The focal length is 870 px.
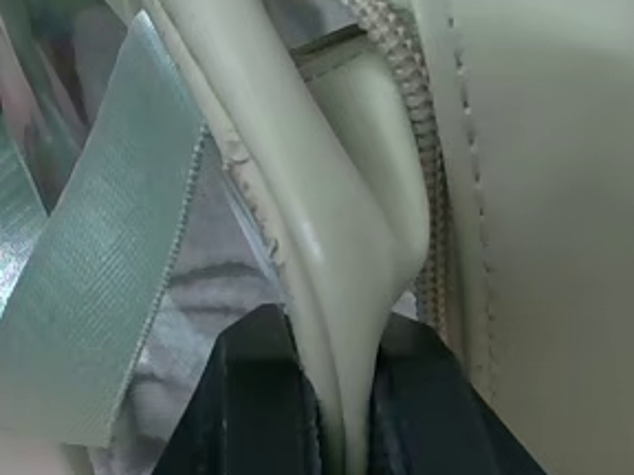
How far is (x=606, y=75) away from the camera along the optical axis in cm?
9.7

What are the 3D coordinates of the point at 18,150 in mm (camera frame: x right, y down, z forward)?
(-66, -19, 186)

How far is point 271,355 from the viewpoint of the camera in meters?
0.075

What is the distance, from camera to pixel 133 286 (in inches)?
4.05

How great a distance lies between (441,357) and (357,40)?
3.5 centimetres

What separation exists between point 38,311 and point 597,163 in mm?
74

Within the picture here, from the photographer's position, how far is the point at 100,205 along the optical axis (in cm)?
10.1

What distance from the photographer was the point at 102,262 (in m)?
0.105

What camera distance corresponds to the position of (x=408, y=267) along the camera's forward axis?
0.281 ft

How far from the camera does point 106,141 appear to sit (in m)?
0.097

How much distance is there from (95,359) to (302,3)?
54 mm

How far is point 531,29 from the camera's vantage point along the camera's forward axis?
0.308 ft

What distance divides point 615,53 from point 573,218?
19mm

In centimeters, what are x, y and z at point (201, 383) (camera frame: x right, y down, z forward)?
(-1.0, 1.3, 7.3)

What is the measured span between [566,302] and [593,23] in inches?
1.26

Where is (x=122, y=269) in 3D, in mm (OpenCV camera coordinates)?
(-24, 4, 103)

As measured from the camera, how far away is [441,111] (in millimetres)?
91
